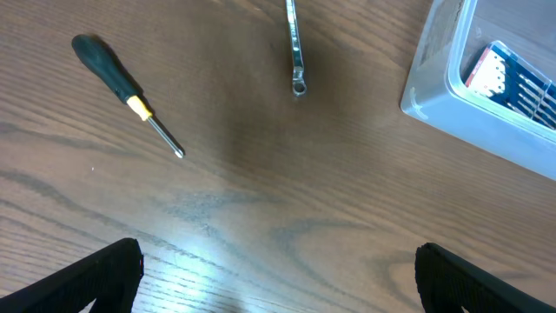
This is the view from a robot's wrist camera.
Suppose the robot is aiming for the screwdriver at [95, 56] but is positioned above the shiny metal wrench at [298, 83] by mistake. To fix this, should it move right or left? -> left
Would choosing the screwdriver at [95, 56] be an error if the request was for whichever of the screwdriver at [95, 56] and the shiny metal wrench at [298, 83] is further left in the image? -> no
